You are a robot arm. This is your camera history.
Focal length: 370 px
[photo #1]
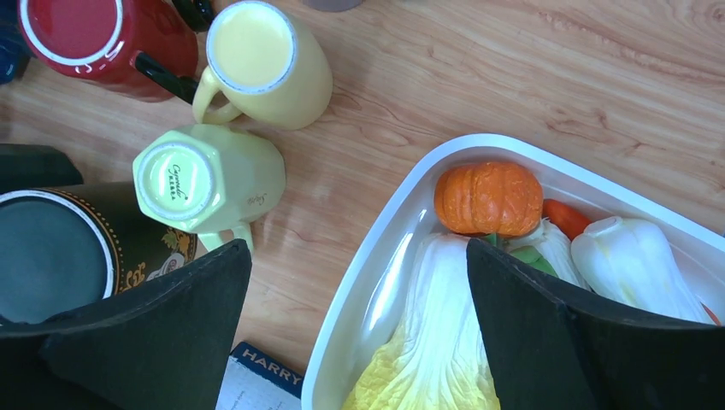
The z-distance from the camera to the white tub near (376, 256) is 27.7 cm.
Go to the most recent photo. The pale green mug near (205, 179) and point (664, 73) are 38.4 cm apart.
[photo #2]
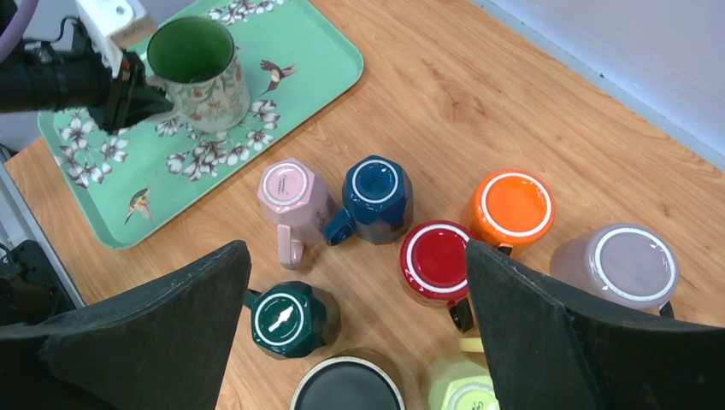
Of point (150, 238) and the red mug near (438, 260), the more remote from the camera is point (150, 238).
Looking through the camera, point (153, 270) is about 48.5 cm away.
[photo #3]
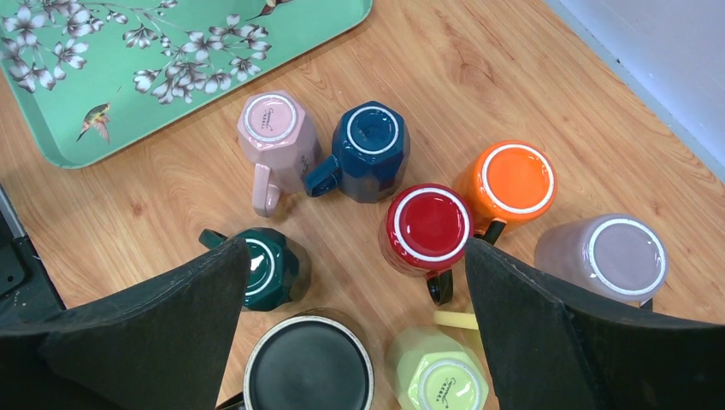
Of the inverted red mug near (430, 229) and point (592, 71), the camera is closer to the inverted red mug near (430, 229).
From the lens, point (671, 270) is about 41.7 cm away.
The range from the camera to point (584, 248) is 33.6 cm.
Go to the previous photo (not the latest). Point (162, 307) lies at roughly 8.2 cm from the camera.
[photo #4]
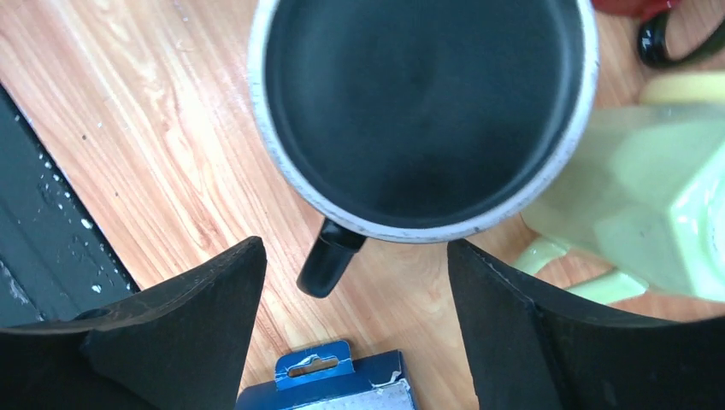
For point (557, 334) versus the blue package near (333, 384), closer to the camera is point (557, 334).
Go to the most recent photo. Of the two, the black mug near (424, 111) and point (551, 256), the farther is point (551, 256).
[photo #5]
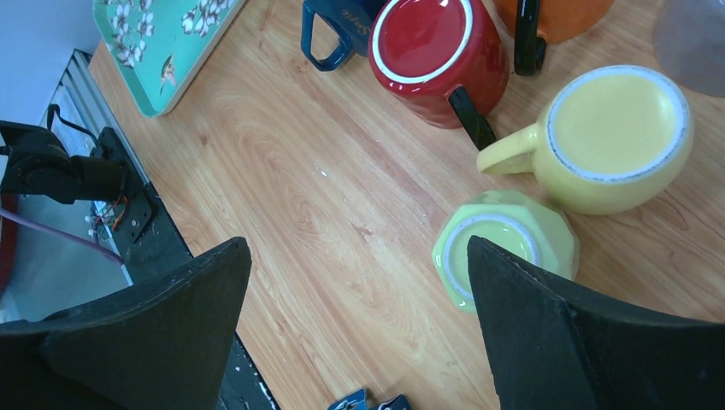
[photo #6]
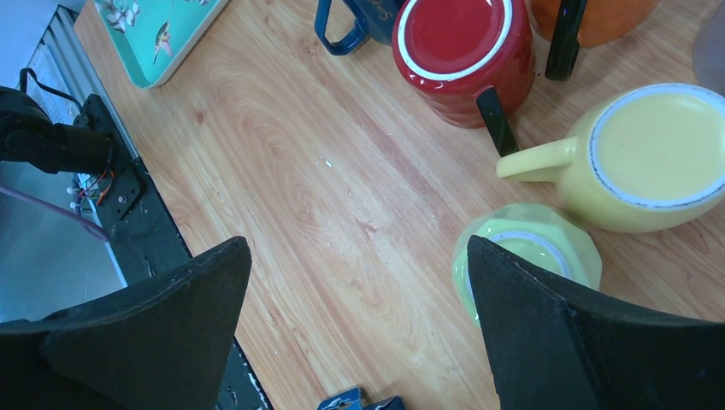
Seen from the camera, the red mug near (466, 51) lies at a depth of 21.8 cm.
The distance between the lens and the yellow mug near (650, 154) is 16.1 cm.
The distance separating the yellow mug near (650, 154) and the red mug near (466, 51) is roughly 11.0 cm.
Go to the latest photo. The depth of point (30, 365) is 5.3 cm.
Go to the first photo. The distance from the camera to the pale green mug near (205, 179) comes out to 22.5 cm.
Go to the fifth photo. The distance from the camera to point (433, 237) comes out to 31.6 cm.
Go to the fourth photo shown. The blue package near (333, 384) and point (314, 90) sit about 18.4 cm from each other.
